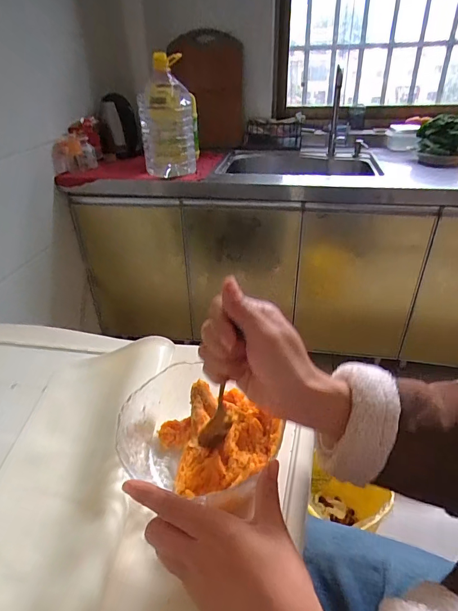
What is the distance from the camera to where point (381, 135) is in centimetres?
144.9

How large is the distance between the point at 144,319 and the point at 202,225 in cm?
60.0

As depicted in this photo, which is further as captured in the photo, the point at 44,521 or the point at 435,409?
the point at 44,521

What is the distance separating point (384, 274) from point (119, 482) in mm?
1823

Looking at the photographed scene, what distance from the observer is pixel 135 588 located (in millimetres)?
295

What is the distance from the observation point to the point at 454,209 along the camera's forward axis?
108.1 cm

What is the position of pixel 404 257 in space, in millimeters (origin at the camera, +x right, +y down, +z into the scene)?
(848, -229, 1802)

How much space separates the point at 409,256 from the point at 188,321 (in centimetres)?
109.7

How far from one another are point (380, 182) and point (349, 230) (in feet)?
1.637

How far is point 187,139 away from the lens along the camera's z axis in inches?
45.27

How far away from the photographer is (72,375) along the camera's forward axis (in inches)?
19.04

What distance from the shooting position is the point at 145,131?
1.107 meters

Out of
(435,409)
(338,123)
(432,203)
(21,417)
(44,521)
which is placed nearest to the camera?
(435,409)

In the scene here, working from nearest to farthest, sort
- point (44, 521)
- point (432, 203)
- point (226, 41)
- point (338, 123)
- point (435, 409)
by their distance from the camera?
point (435, 409) → point (44, 521) → point (432, 203) → point (226, 41) → point (338, 123)

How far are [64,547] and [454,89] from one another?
6.309ft

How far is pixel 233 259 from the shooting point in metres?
1.473

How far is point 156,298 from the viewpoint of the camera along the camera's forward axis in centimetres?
164.0

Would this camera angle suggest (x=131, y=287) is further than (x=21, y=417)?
Yes

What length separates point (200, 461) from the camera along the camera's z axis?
1.208 ft

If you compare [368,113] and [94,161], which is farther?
[368,113]

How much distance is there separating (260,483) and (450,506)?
16.8cm

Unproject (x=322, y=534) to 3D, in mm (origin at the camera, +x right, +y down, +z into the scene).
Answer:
(129, 316, 516)

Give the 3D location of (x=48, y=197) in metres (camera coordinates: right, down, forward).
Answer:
(-0.623, -0.371, 1.286)
